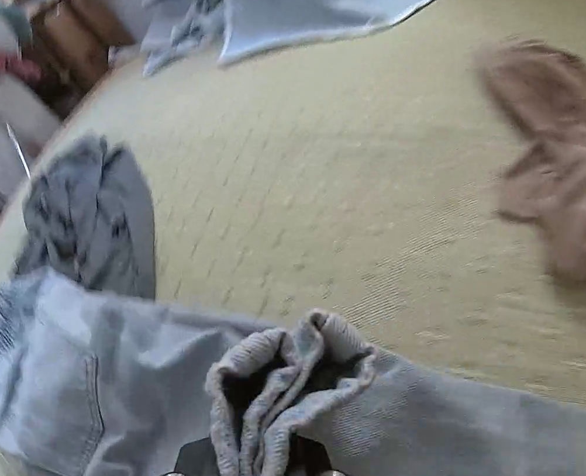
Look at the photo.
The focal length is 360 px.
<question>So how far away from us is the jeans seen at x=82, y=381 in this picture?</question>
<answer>24.8 cm</answer>
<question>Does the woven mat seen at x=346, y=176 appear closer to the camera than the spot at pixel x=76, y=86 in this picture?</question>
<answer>yep</answer>
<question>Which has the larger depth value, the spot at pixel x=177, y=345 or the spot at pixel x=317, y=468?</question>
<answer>the spot at pixel x=177, y=345</answer>
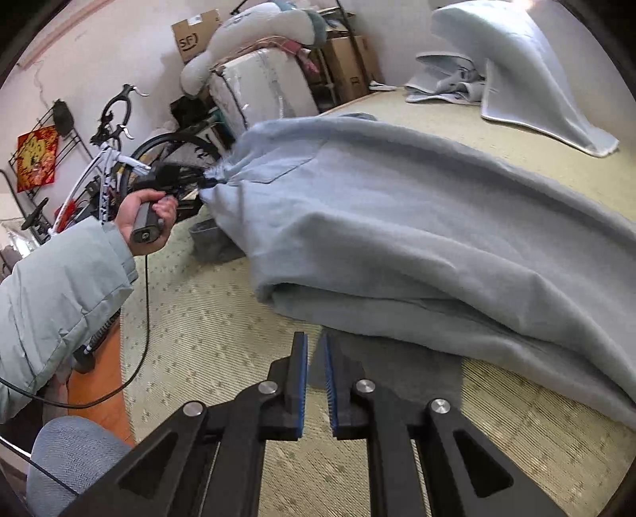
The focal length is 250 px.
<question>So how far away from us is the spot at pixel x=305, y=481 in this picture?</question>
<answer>14.6 cm</answer>
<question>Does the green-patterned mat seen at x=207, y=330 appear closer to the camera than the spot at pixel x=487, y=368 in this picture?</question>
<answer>nope</answer>
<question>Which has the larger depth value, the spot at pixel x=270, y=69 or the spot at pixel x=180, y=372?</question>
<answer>the spot at pixel x=270, y=69</answer>
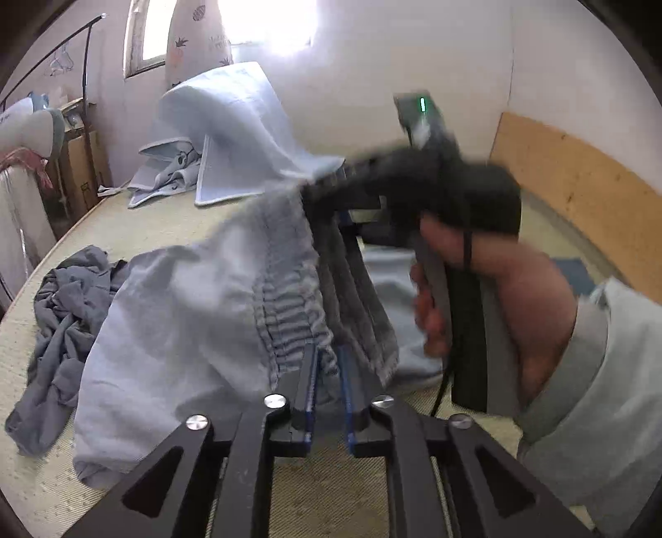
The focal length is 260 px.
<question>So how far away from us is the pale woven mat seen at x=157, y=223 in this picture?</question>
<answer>51.8 cm</answer>
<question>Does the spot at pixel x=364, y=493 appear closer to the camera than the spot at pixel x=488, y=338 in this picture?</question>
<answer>nope</answer>
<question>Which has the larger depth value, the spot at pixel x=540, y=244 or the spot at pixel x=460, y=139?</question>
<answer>the spot at pixel x=460, y=139</answer>
